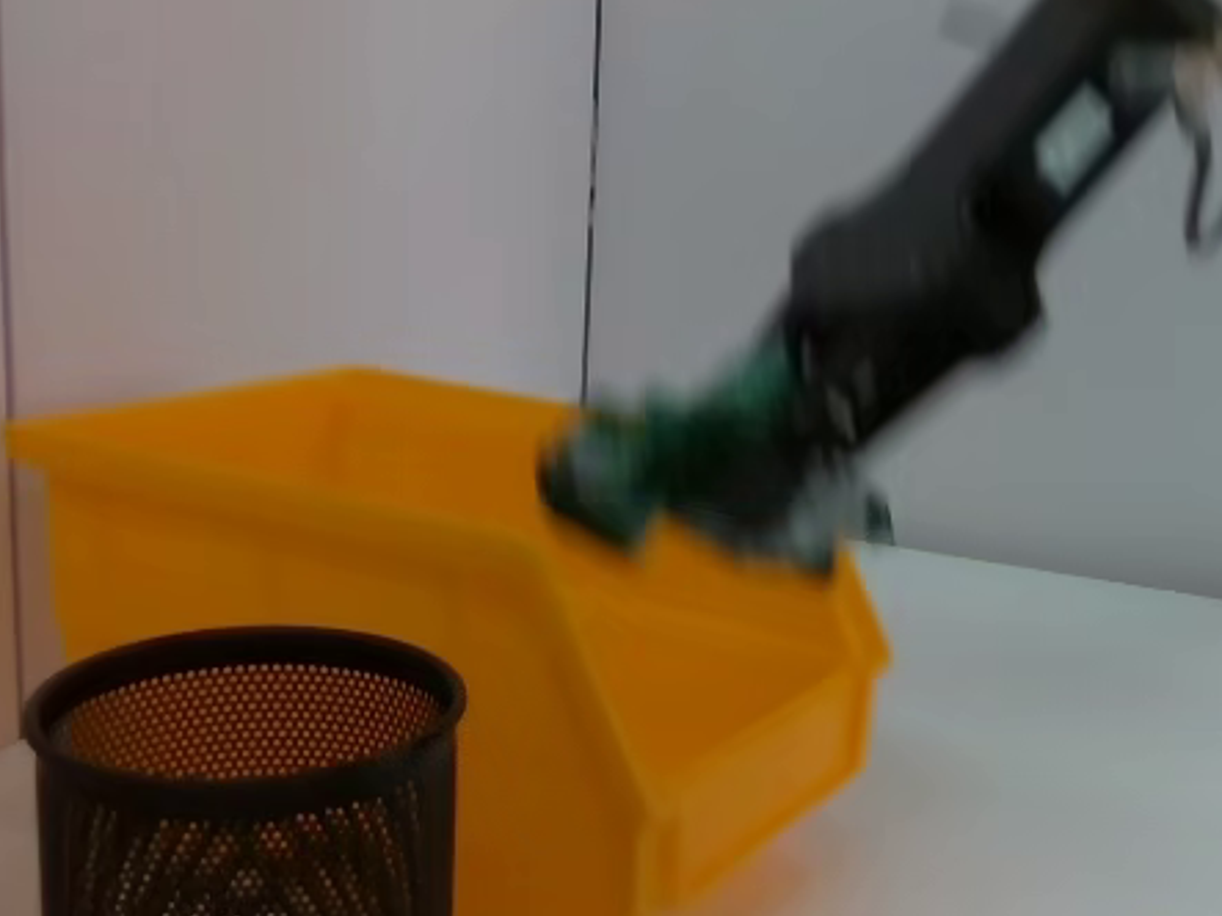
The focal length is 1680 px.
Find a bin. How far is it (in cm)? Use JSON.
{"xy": [357, 569], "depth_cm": 42.6}
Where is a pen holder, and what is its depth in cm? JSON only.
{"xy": [241, 873], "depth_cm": 30.4}
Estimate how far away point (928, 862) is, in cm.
51.4
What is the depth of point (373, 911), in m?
0.321
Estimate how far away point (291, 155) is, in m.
0.648
